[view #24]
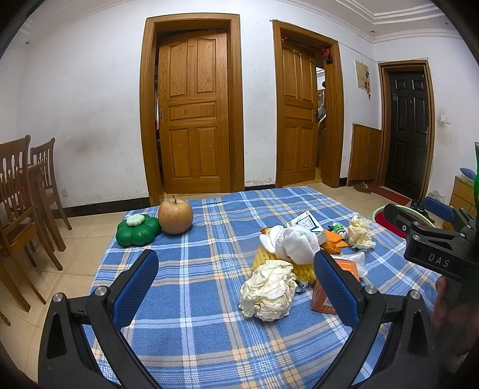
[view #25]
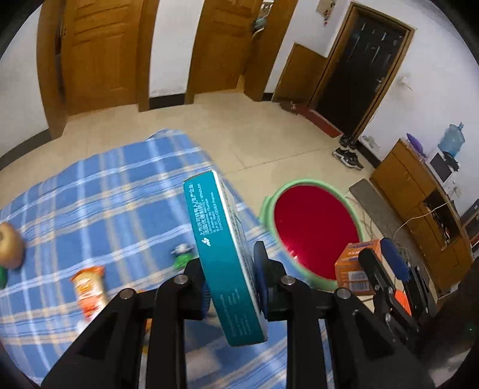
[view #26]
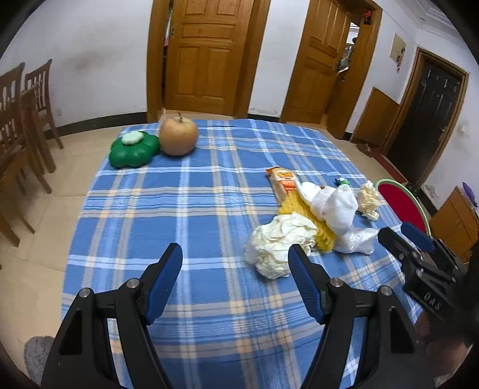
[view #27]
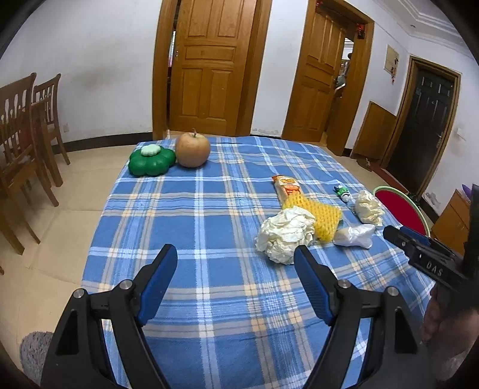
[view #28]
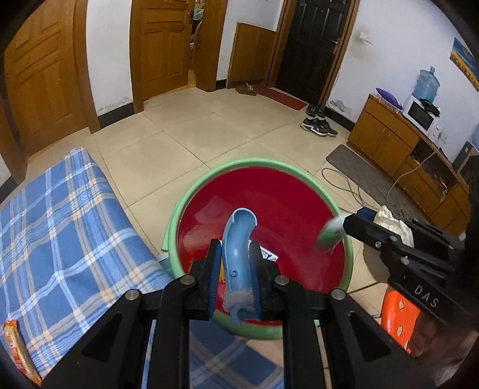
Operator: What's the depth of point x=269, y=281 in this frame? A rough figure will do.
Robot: The depth is 78 millimeters.
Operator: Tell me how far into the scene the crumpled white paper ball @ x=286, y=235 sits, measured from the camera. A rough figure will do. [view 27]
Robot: Maybe 174 millimeters.
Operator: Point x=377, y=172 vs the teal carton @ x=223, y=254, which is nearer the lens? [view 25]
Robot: Closer: the teal carton @ x=223, y=254
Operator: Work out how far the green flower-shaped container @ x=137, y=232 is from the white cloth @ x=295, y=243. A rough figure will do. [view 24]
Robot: About 256 millimeters, straight-line.
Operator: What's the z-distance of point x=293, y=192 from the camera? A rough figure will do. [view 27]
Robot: Somewhere near 253 millimeters.
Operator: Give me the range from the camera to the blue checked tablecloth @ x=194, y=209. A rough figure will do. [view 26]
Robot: I'd estimate 216 millimeters.
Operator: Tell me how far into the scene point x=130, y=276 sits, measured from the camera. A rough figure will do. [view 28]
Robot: Roughly 137 millimeters from the viewpoint.
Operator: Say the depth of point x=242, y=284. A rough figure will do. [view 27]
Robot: The depth is 169 millimeters.
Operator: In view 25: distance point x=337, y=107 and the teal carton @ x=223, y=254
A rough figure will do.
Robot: Best guess: 2857 millimeters.
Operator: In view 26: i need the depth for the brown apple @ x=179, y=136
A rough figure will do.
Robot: Somewhere near 258 millimeters.
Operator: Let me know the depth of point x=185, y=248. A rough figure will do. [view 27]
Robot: It's 194 millimeters away.
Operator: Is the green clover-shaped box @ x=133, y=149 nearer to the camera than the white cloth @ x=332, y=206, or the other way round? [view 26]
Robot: The white cloth is nearer.
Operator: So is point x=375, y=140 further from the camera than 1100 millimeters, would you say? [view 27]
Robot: yes
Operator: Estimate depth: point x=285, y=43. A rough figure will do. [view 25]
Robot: Depth: 1450 millimeters.
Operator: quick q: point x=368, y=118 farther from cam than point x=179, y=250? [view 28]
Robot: yes
